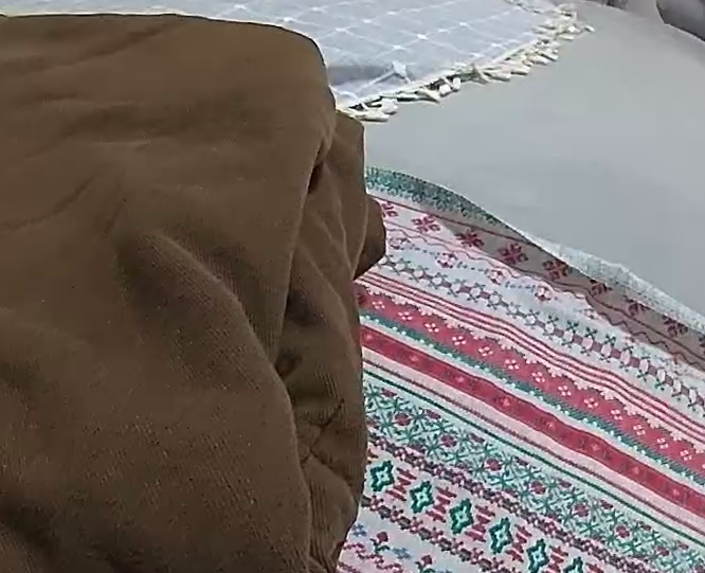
Input: Given 280 mm, is the spot at pixel <371, 280> nearer the camera than that? Reply YES or NO.
Output: NO
Input: What is the distance between the camera and the spot at pixel <46, 537>?
Output: approx. 122 mm
Input: From the camera's point of view, which is nearer: the spot at pixel <232, 518> or the spot at pixel <540, 165>?
Output: the spot at pixel <232, 518>
Input: Which object has the greater depth, the spot at pixel <582, 202> or the spot at pixel <475, 304>?
Output: the spot at pixel <582, 202>
Input: The spot at pixel <458, 218> is how far from the camera?
Output: approx. 404 mm
Input: How far is the spot at pixel <582, 202> from the spot at pixel <232, 518>?
Output: approx. 423 mm
